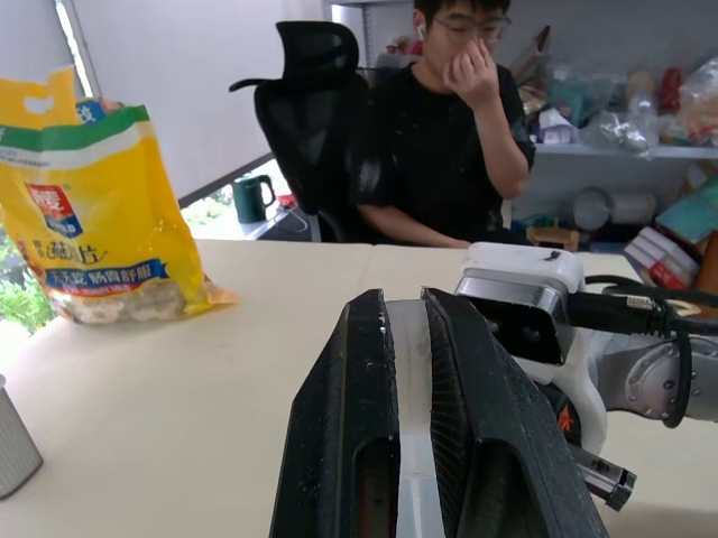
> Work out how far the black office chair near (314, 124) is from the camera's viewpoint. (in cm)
About 107.1cm.
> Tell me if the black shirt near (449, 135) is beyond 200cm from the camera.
No.
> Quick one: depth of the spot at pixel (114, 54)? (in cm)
Close to 89.9cm.
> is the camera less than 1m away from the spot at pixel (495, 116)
Yes.
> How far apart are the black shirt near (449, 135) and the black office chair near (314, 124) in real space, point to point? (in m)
Straight line: 0.329m.
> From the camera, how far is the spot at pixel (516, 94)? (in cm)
Approximately 99.2cm.
